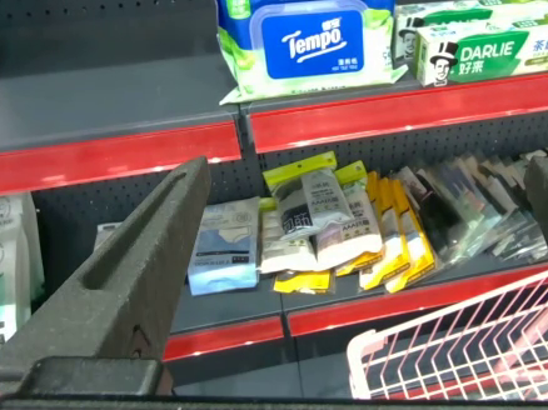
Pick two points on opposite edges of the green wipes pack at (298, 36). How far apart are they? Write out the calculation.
Actual span ~ 16.8 cm
Opposite edges: (218, 41), (391, 32)
Span in the image = sqrt((391 - 218)**2 + (41 - 32)**2) = 173 px
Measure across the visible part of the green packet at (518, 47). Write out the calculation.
Actual span ~ 5.4 cm
Opposite edges: (515, 21), (522, 73)
Span in the image = sqrt((522 - 515)**2 + (73 - 21)**2) = 52 px
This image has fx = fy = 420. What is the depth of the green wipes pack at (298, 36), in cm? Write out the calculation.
Depth = focal length * actual span / span in the image = 420 * 16.8 / 173 = 40.8 cm
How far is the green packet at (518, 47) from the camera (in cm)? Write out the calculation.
Depth = focal length * actual span / span in the image = 420 * 5.4 / 52 = 43.6 cm
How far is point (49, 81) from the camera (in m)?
0.478
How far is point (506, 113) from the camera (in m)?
0.450
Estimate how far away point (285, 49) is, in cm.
39.1
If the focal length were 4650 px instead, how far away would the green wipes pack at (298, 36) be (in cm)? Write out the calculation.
Depth = focal length * actual span / span in the image = 4650 * 16.8 / 173 = 451.6 cm
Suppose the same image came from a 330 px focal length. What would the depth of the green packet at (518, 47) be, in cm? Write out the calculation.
Depth = focal length * actual span / span in the image = 330 * 5.4 / 52 = 34.3 cm
